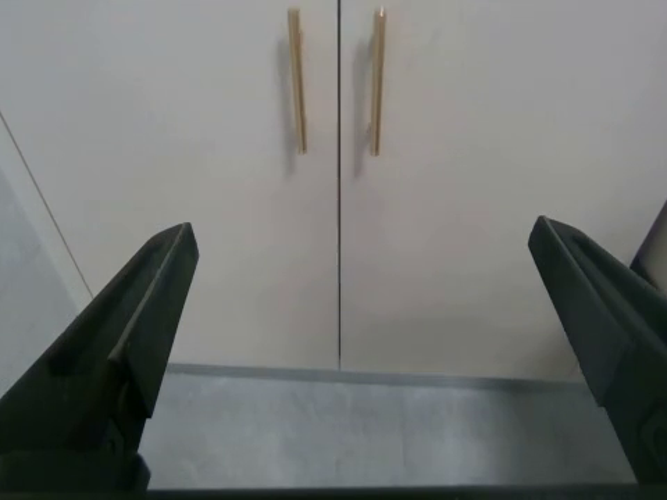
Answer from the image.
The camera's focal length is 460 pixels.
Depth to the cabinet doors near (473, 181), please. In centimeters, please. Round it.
53 cm from the camera.
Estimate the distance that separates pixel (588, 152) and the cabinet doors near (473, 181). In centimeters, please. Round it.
Close to 13 cm.
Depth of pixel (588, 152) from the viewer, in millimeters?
Approximately 499 mm.
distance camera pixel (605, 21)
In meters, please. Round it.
Its depth is about 0.41 m.
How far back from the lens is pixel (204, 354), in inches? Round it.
Looks like 30 in.
